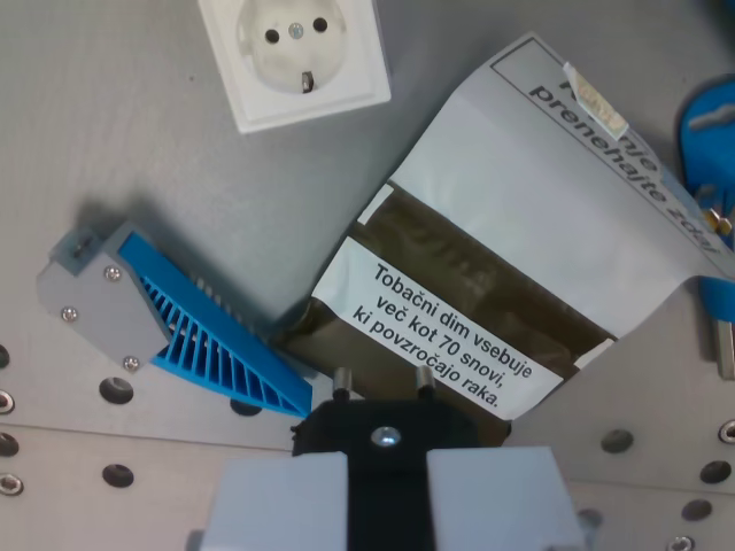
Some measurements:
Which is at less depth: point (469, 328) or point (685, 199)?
point (685, 199)
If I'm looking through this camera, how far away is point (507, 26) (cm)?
30.1
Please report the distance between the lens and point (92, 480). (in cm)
41.1
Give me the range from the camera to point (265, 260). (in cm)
34.8
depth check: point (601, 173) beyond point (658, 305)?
No.
